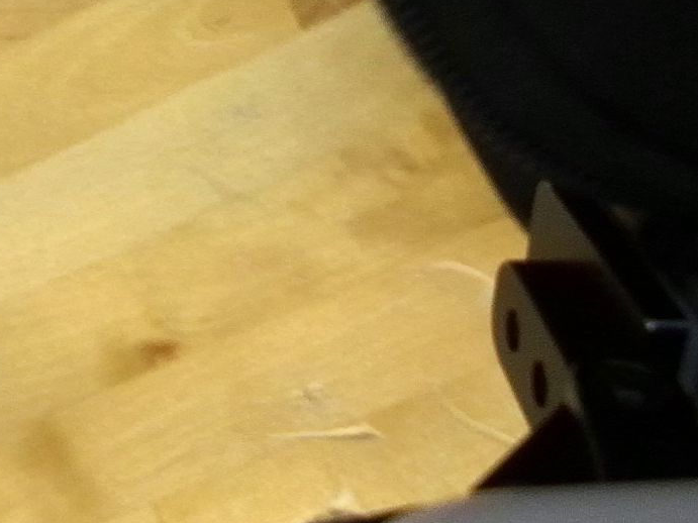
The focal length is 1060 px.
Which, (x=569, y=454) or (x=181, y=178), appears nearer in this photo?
(x=569, y=454)

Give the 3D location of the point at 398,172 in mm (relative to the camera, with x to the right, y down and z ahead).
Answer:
(10, -20, 240)

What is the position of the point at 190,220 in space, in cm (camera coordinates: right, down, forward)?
(-3.7, -0.9, 24.4)

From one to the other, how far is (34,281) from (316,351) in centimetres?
6.9

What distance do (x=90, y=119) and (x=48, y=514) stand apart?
3.74 inches

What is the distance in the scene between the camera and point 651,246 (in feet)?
0.473

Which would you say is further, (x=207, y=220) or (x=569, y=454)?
(x=207, y=220)

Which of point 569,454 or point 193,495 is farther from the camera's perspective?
point 193,495

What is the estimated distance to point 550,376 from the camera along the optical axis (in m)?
0.134

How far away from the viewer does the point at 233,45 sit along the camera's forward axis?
24.0 cm

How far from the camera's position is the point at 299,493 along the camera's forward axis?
246mm

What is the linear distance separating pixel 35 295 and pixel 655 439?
0.559 feet

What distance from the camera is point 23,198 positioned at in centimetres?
24.6

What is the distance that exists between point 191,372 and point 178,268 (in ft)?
0.080

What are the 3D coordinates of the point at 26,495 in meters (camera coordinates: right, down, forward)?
(-0.077, 0.056, 0.251)

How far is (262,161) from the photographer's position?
241 millimetres

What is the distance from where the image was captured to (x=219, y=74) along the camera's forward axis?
0.790 feet

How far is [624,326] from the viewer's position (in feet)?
0.432

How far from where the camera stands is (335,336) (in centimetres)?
24.3

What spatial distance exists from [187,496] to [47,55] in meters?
0.109
